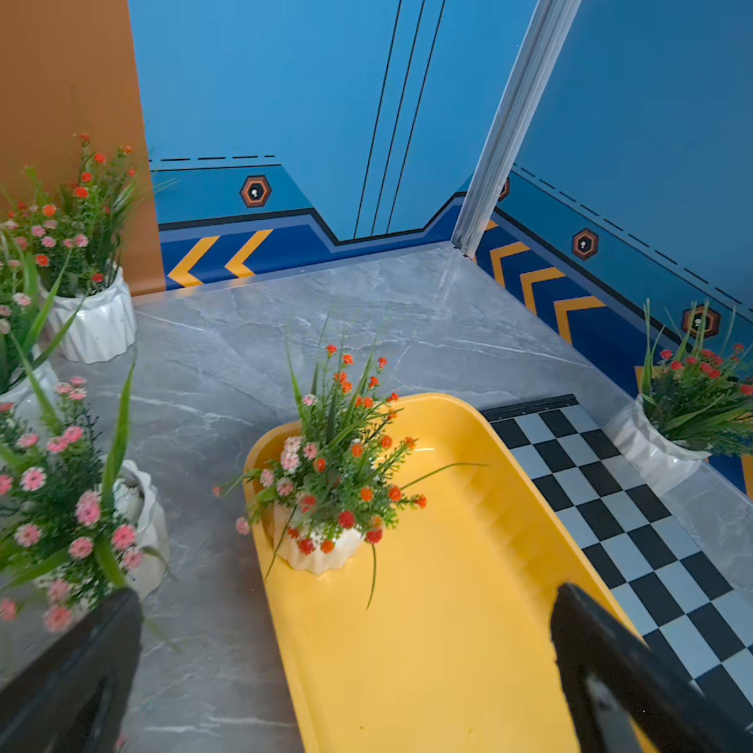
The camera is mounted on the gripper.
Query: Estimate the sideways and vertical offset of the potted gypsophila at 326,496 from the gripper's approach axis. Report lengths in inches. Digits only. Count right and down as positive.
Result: [-0.5, +3.6]
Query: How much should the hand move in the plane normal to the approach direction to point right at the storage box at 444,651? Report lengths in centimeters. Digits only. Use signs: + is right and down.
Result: [+7.8, +26.2]
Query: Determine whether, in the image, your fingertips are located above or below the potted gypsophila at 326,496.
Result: below
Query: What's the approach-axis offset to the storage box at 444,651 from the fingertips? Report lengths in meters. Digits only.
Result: 0.148
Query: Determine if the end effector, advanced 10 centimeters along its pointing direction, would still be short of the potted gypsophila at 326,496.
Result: yes
